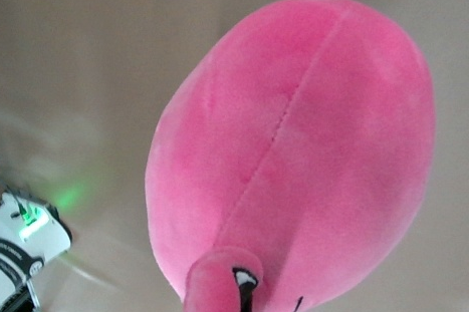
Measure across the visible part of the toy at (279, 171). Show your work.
True size ≈ 16.3 cm
Opposite edges: (169, 283), (410, 39)
Size in pixels = √((410 − 169)² + (283 − 39)²) = 343 px
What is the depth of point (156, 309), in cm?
109.5
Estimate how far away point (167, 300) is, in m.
1.029
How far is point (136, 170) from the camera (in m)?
0.749
